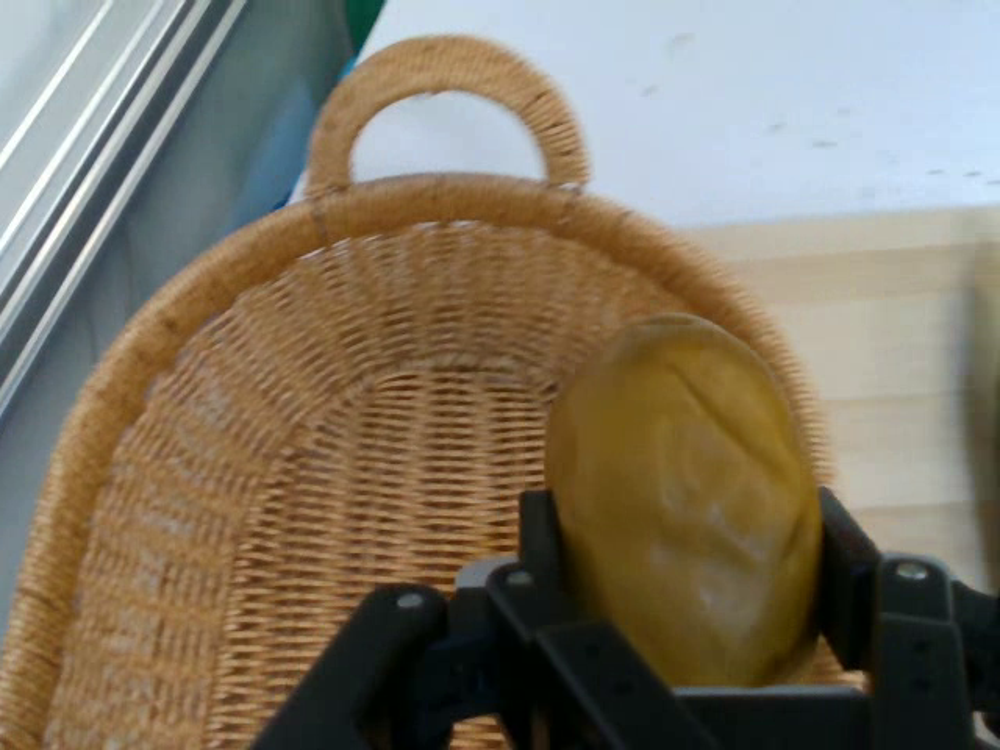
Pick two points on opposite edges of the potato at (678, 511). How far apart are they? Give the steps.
Physical size ≈ 4.5 cm
Edges: (568, 546), (812, 469)
Size in pixels = √((812 - 568)² + (546 - 469)²) = 256 px
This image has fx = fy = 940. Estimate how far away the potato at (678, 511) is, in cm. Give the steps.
Depth = focal length · physical size / size in pixels = 940 · 4.5 / 256 = 16.5 cm
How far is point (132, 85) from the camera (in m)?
0.551
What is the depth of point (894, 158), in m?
0.473
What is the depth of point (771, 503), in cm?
15.6
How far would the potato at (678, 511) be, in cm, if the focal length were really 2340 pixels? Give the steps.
Depth = focal length · physical size / size in pixels = 2340 · 4.5 / 256 = 41.1 cm
